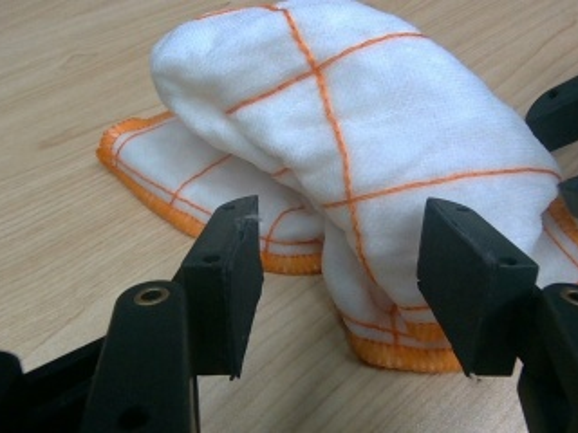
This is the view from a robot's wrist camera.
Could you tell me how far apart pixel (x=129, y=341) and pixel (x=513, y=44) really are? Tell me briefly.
Looks like 26.1 centimeters.
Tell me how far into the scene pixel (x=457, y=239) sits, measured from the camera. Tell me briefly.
I'd say 7.6 centimeters.
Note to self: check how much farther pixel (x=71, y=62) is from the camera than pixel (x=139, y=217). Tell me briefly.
Roughly 6.3 centimeters farther from the camera.
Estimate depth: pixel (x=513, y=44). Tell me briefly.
I'd estimate 22.7 centimeters.
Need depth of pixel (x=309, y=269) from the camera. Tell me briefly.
14.6 centimeters or so.
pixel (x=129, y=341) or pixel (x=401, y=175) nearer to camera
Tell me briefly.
I'd say pixel (x=129, y=341).
